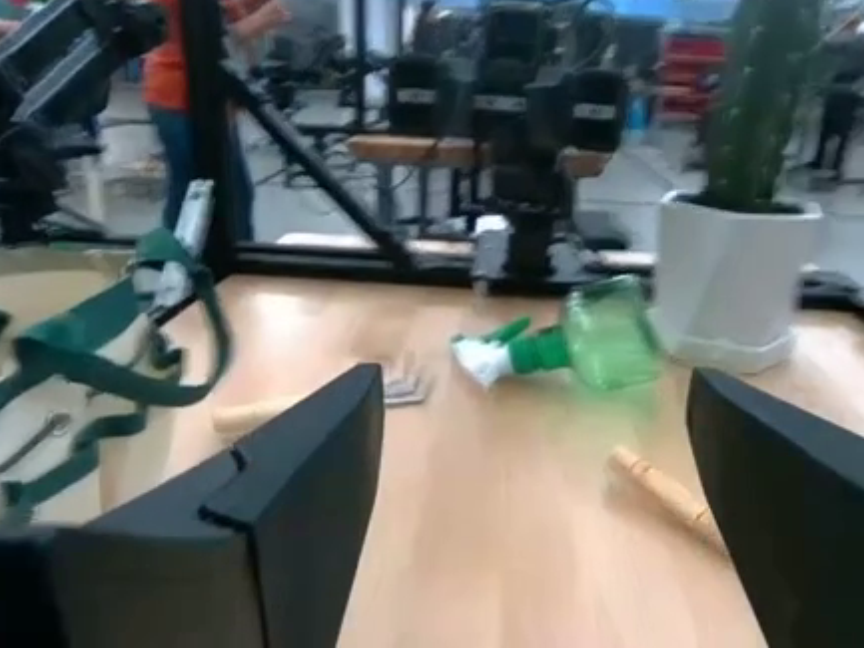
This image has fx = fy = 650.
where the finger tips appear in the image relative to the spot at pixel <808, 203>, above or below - Below.
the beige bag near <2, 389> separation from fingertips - 19.9 cm.
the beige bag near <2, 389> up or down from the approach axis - Down.
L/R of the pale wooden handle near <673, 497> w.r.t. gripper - Right.
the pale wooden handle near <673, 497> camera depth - 37.6 cm.
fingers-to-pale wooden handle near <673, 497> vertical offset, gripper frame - 19.1 cm down.
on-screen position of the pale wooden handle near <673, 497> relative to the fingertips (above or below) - Below.
